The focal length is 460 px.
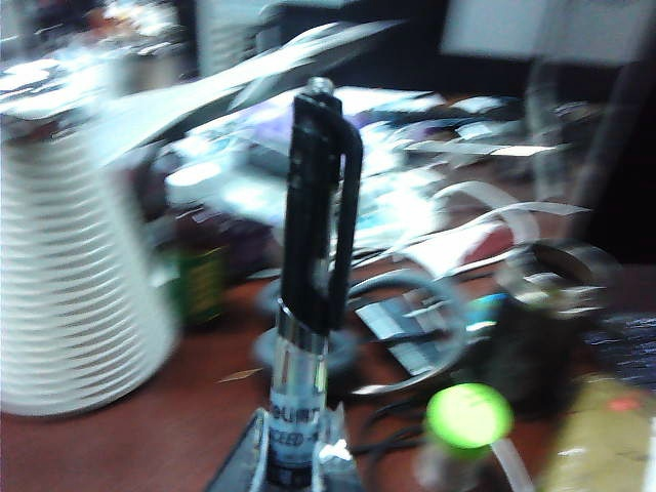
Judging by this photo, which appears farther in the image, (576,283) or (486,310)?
(486,310)

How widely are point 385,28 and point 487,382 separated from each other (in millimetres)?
431

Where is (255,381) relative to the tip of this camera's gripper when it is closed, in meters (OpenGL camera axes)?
(-0.068, -0.098, -0.364)

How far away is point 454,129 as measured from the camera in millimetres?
1058

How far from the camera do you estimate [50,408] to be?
39.3 cm

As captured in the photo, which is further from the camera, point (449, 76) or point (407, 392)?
point (449, 76)

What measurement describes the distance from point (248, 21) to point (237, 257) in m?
1.852

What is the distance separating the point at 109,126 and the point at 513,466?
0.516 m

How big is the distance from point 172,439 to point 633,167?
0.455 metres

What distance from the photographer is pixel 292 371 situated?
0.289 feet

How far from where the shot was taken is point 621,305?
480 millimetres

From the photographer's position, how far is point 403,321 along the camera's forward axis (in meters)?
0.511

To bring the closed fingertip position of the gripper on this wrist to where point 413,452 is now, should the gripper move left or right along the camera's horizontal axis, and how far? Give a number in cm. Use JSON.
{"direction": "right", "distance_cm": 7.8}

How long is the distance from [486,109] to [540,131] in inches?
7.90

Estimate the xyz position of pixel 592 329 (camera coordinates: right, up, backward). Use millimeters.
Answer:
(223, -73, -403)

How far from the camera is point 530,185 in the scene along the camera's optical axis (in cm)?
90.9

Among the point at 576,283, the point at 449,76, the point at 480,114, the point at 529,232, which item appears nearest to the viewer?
the point at 576,283

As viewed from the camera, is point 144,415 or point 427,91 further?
point 427,91

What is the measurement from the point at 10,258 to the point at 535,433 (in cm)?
47.1

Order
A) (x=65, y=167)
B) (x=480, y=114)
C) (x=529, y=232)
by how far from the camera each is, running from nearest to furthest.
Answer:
(x=65, y=167) < (x=529, y=232) < (x=480, y=114)

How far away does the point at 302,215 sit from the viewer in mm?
83

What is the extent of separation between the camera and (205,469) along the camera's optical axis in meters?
0.379

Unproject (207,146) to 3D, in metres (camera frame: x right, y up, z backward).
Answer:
(-0.202, 0.158, -0.748)

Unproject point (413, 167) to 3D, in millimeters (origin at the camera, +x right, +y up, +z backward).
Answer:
(151, 145, -882)

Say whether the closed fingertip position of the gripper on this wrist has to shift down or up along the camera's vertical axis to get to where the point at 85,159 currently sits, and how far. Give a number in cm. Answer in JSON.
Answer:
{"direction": "up", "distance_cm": 10.4}

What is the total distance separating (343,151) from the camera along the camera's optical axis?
3.22 inches

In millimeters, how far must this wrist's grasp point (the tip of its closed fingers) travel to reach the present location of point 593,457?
303
